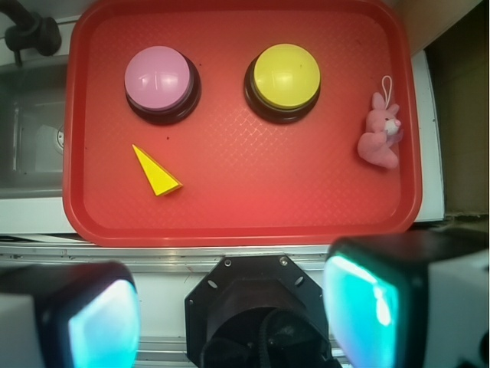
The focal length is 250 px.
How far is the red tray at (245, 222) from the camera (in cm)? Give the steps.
Actual size ≈ 41.8 cm
Edges: (65, 123), (416, 123)
Size in the image = 416 - 65 = 351 px
Distance = focal length * actual size / size in the image = 250 * 41.8 / 351 = 29.8 cm
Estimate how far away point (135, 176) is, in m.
0.30
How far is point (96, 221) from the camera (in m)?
0.30
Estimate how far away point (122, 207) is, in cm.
29.6
